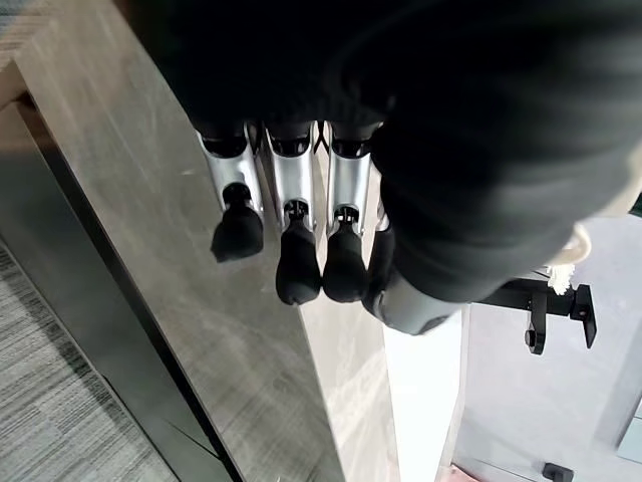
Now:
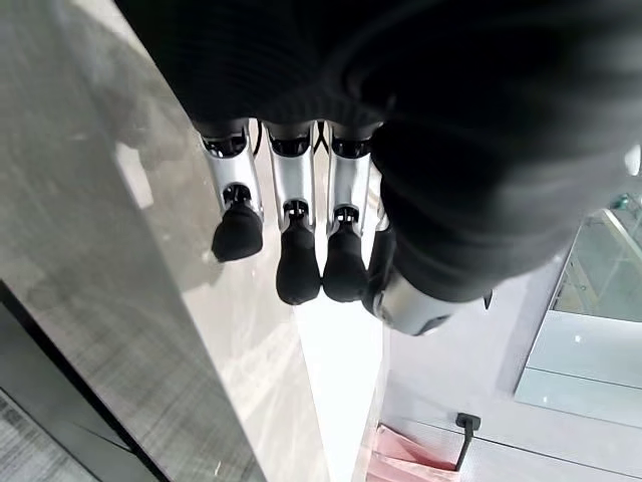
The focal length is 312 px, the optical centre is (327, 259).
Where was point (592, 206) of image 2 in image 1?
on the gripper
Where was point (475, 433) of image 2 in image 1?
out of view
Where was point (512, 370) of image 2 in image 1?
[615, 420]
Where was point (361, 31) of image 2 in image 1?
on the gripper
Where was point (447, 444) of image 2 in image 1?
out of view
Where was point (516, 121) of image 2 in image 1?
on the gripper
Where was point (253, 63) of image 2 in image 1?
on the gripper
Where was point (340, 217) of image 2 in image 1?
on the gripper
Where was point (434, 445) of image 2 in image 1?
out of view
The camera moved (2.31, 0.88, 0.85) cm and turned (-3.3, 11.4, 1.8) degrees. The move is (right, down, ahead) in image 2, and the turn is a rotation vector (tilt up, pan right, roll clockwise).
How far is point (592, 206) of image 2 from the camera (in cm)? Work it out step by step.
Match in image 1: it moves with the camera, so can't triangulate
Depth: about 5.5 cm
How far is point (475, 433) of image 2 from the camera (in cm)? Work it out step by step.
Match in image 1: out of view, so can't triangulate
Depth: about 96.6 cm
